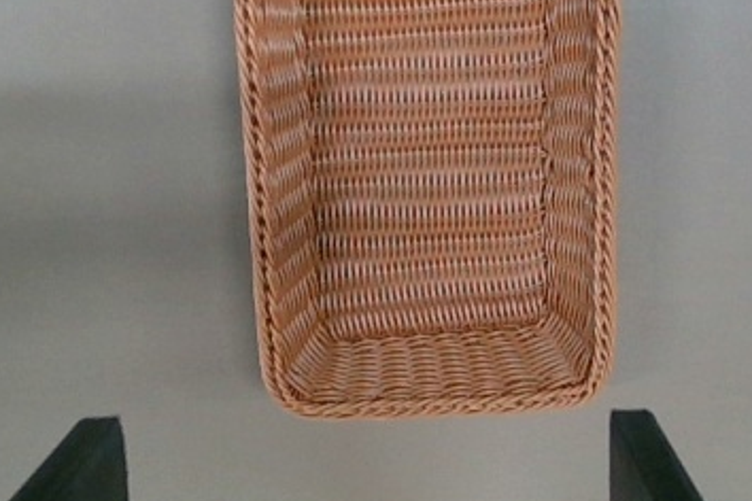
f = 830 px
Give the straight-line distance between the basket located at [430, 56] and the tool tip. Use m. Answer in a sentence.

Measured at the fingertips, my distance to the basket is 0.441 meters.

